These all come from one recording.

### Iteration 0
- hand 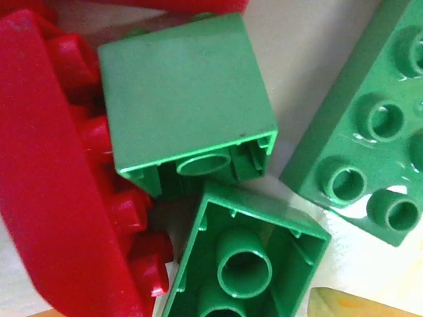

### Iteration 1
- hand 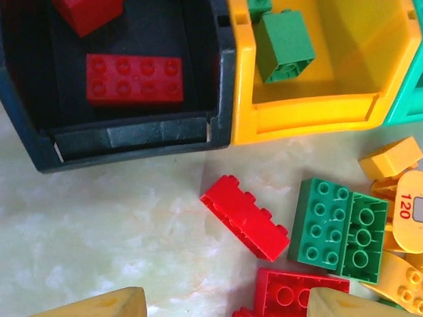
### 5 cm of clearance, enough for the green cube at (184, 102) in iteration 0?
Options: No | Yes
Yes

